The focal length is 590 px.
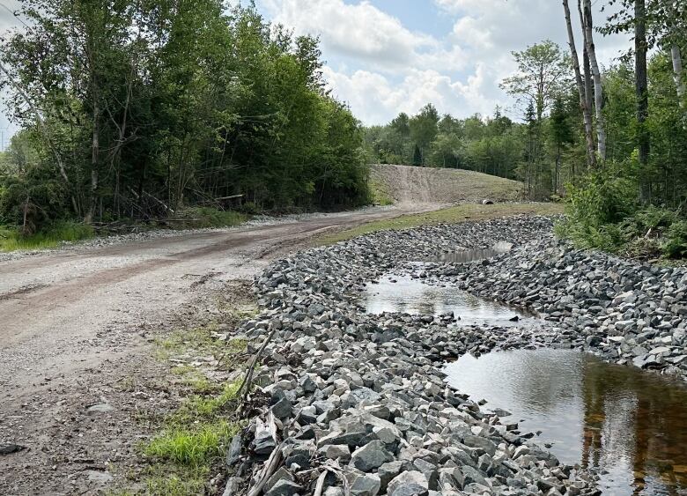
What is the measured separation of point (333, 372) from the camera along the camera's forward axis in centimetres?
681

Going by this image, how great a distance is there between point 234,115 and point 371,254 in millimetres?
11646

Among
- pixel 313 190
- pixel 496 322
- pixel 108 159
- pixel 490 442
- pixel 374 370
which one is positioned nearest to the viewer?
pixel 490 442

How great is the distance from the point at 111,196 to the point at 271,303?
15044 mm

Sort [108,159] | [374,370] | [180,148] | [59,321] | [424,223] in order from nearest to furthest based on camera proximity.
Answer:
[374,370] → [59,321] → [108,159] → [180,148] → [424,223]

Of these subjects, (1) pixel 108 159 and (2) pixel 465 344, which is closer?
(2) pixel 465 344

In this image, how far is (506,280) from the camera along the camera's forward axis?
55.6 feet

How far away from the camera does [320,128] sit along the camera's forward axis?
40.9 metres

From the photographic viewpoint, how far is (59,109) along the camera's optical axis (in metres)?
22.5

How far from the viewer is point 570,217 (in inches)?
768

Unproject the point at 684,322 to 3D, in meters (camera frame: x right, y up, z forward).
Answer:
(6.11, -1.34, 10.62)

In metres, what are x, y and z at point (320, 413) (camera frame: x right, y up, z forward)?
(-0.22, -1.54, 5.51)

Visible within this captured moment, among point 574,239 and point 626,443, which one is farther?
point 574,239

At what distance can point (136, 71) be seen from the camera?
928 inches

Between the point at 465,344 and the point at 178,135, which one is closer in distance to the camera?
the point at 465,344

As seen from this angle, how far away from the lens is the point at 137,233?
22906 mm

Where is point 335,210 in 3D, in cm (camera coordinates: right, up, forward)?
(-69, 312, 4888)

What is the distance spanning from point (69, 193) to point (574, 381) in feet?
62.6

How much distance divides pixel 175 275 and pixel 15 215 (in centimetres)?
895

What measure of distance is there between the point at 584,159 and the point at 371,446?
149 ft

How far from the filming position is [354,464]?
4.40 m

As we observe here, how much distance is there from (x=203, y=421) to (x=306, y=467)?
1.59 m

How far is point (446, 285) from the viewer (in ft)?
57.5
